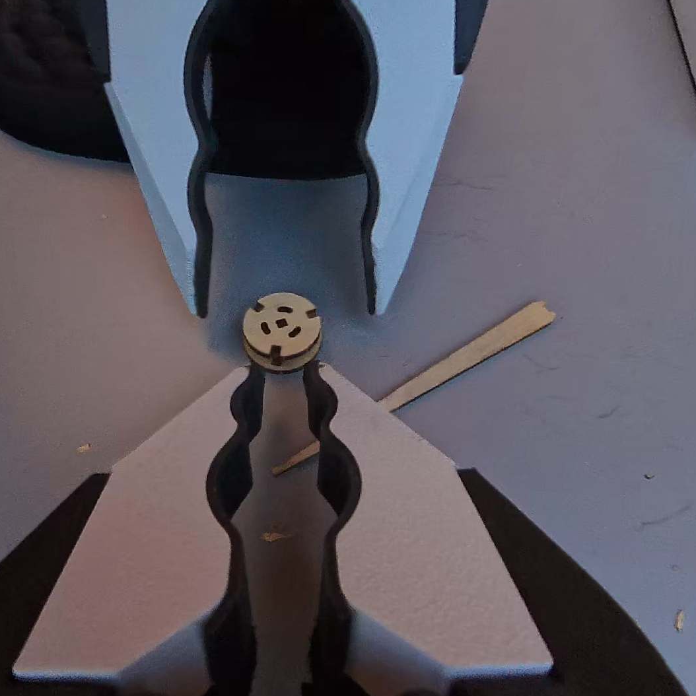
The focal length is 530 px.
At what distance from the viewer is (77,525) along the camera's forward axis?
3.01 inches

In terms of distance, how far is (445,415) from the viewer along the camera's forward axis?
16.9 cm

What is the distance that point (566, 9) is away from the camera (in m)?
0.26

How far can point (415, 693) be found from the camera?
0.06 m

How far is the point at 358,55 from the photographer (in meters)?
0.21

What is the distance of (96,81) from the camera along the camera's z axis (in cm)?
19.8

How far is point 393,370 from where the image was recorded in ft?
0.57

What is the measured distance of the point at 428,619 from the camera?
0.219 ft

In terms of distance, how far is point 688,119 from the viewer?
23.0cm
